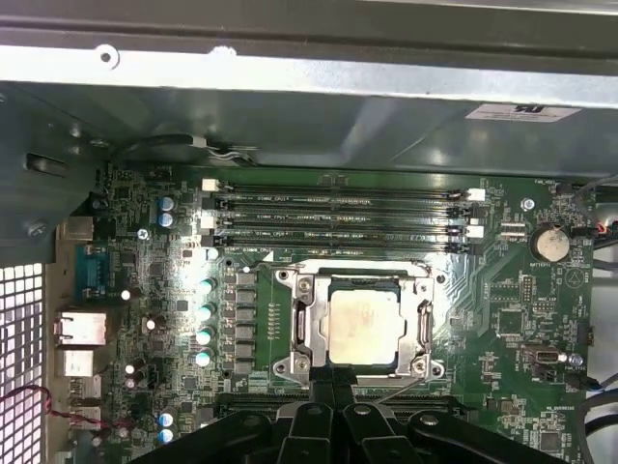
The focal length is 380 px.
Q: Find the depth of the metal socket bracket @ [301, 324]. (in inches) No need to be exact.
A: Maybe 9 in.
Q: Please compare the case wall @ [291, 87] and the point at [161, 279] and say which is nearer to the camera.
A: Should be the case wall @ [291, 87].
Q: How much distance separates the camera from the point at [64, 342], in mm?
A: I'd say 196 mm.
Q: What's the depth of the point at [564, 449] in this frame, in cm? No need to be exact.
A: Somewhere near 24 cm.
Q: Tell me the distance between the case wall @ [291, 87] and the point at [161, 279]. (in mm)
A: I'd say 180 mm.
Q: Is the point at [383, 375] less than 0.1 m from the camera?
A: Nope
